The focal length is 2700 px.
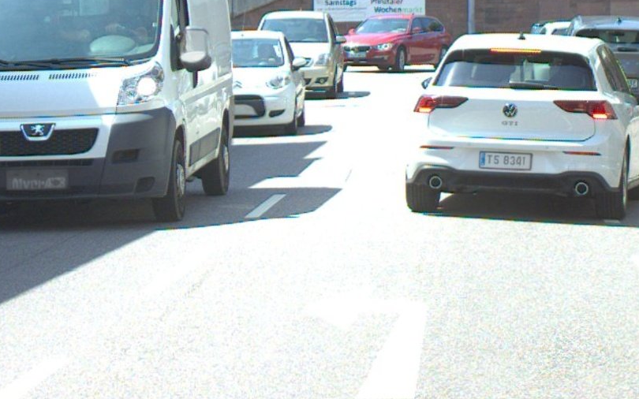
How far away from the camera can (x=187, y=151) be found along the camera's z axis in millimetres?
21390

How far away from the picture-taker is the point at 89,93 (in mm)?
21500

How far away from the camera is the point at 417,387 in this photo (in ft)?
37.5

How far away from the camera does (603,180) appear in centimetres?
2077

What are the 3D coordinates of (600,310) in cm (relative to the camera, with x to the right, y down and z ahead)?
(152, 59, 1479)

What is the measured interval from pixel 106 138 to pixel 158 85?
2.00 feet

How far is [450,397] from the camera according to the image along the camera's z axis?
11243mm

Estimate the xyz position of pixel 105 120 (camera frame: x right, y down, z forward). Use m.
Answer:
(-1.69, -0.63, 21.39)

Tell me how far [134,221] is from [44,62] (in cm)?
147

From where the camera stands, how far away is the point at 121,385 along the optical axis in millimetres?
11744

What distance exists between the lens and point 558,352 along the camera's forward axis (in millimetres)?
12764

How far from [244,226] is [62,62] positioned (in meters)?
2.19

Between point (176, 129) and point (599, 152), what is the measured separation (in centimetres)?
335

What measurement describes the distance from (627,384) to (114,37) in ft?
37.0

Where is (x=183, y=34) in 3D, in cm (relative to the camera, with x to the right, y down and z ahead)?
(-116, -140, 2308)

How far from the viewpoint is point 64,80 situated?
2165 centimetres

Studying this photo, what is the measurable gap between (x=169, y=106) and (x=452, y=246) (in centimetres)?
383

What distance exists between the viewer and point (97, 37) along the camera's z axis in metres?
22.4
